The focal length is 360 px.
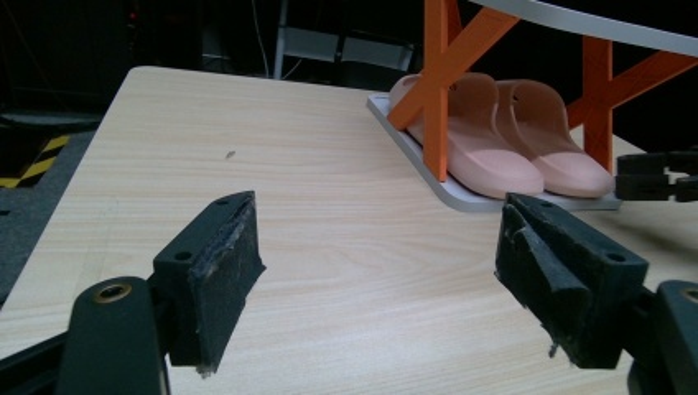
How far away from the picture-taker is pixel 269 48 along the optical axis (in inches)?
78.03

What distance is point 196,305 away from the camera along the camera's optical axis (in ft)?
0.219

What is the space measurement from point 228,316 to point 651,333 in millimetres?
83

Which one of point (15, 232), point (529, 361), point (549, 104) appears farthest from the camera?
point (15, 232)

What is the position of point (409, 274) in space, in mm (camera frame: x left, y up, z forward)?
(-42, -54, 251)

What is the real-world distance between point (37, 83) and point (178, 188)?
143.5 centimetres

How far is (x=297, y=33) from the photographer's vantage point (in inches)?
73.63

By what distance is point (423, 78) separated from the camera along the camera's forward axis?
0.367m

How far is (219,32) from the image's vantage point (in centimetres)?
205.4

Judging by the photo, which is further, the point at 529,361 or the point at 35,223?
the point at 35,223

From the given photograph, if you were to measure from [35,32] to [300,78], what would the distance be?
113.7 cm

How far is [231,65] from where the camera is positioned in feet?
6.970

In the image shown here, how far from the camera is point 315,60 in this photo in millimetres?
1938

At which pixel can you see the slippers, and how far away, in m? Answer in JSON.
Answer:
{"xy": [496, 139], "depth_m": 0.392}

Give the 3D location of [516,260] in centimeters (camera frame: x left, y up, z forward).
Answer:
(-4.3, -1.6, 9.2)

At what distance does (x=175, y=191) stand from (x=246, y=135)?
11.3 cm

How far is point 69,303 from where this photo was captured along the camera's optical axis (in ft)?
0.598

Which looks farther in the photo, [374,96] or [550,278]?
[374,96]
